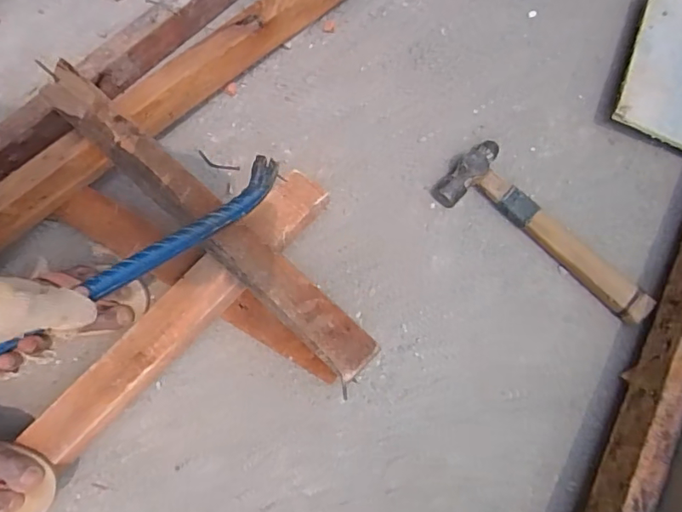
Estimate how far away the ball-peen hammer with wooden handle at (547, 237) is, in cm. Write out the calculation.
Endpoints: (462, 152), (635, 324)
Real size ~ 31.7 cm
Apparent size = sqrt((635 - 462)**2 + (324 - 152)**2) = 244 px
Focal length ~ 510 px
Depth = focal length * real size / apparent size = 510 * 31.7 / 244 = 66.3 cm
